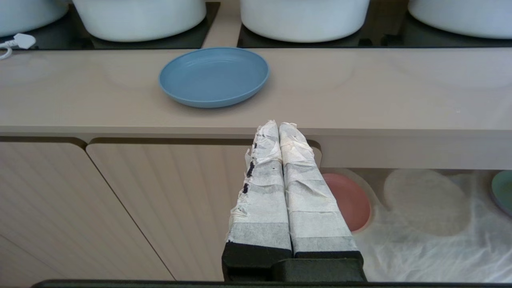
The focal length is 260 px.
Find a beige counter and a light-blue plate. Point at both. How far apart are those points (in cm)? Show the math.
Beige counter: pixel (360, 88), depth ≈ 47.2 cm
Light-blue plate: pixel (213, 76), depth ≈ 50.3 cm
Offset across the image ≈ 27.1 cm
Depth offset = 50.3 - 47.2 = 3.1 cm
Distance = √(offset across the image² + depth offset²) = √(27.1² + 3.1²) = 27.3 cm
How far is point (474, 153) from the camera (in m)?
0.426
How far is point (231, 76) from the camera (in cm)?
49.9
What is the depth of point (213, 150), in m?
0.431
